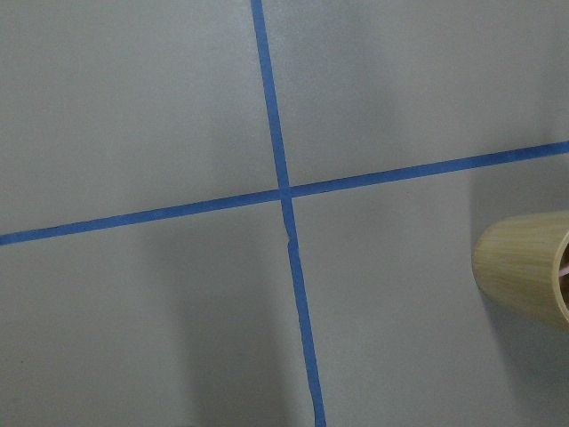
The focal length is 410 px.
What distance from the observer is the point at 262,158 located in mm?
377

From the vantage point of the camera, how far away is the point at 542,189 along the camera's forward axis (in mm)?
358

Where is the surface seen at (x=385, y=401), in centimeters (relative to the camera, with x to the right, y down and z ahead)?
(8.8, 16.8, 36.4)

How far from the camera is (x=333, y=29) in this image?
1.232ft

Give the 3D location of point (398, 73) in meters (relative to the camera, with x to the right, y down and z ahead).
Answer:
(0.102, -0.125, 0.370)

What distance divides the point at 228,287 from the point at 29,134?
24.1 centimetres

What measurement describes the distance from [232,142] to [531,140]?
0.870 feet

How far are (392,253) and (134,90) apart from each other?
0.926 ft

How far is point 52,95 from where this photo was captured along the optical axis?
0.39m

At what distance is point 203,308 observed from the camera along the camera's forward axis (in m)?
0.38

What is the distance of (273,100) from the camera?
0.38 meters

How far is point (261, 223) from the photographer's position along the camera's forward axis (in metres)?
0.38

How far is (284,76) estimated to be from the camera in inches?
14.88

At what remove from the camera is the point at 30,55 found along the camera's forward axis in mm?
396

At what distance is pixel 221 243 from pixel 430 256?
188 millimetres

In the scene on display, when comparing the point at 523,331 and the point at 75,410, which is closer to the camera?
the point at 523,331

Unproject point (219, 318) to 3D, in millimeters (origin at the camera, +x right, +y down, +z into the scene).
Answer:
(-61, 97, 377)

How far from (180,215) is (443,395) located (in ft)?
0.93

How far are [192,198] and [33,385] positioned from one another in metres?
0.23

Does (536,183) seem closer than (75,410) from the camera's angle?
Yes
